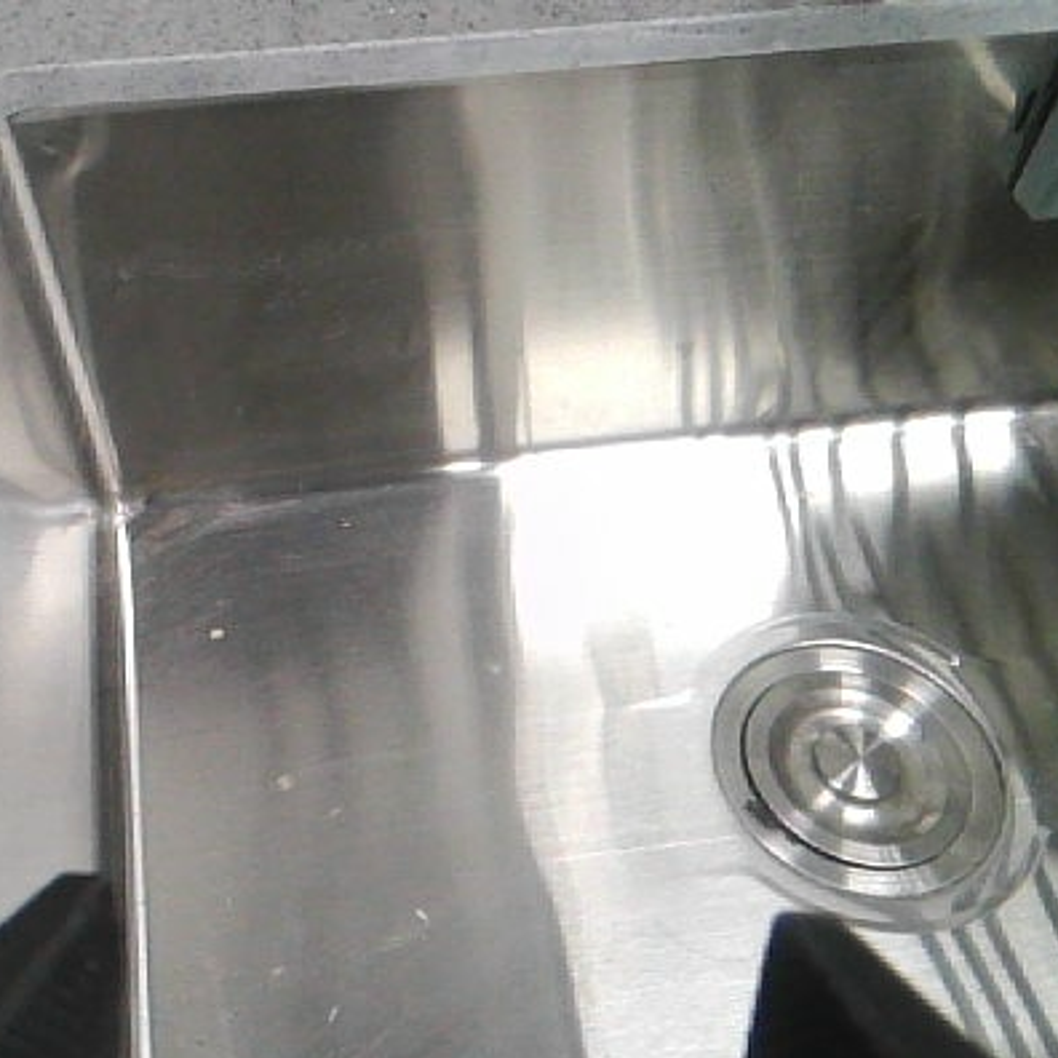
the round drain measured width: 112 millimetres.
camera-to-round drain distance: 505 millimetres.
